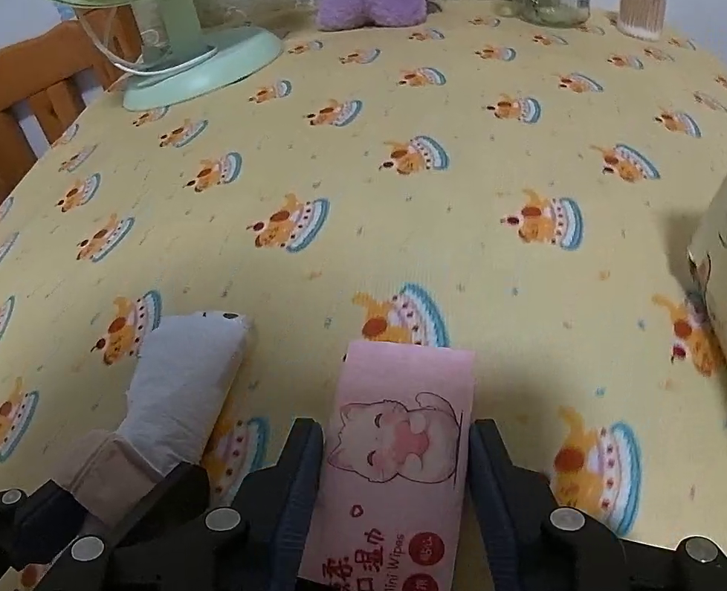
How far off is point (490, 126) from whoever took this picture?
24.9 centimetres
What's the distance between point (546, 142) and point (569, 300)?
11.8 centimetres
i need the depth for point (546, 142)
23.3 centimetres
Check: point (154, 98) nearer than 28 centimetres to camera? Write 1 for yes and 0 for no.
0
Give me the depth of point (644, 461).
11.3 centimetres
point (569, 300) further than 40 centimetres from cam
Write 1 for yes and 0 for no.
0
